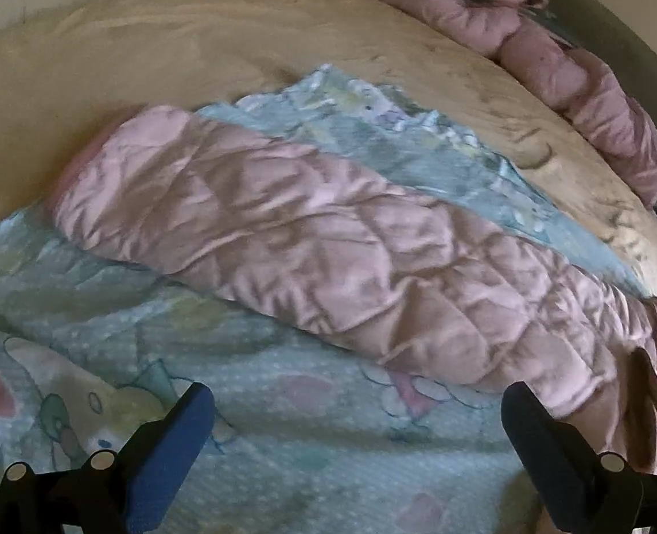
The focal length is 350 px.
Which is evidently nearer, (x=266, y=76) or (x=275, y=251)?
(x=275, y=251)

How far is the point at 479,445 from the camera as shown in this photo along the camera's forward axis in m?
0.197

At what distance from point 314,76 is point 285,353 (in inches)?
12.78

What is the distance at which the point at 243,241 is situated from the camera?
18.5 centimetres

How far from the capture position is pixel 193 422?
0.292ft

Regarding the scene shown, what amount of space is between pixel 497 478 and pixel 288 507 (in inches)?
5.57

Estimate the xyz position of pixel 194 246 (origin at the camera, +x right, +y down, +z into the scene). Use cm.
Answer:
(-7.1, -1.1, 17.7)

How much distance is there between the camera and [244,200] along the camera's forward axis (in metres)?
0.204

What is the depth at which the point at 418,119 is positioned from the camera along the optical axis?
0.420m

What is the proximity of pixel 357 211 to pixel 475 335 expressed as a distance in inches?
4.46

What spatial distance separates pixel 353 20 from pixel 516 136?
0.455 metres

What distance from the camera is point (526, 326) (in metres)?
0.224

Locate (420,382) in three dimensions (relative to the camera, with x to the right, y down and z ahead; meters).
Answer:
(0.059, 0.074, 0.213)

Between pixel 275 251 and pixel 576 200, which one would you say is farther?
pixel 576 200

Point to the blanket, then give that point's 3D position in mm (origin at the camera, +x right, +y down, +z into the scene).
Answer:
[271,499], at (-30, 110, 141)

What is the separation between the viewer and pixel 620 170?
909mm

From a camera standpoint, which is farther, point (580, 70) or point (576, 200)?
point (580, 70)

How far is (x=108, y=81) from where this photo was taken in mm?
287
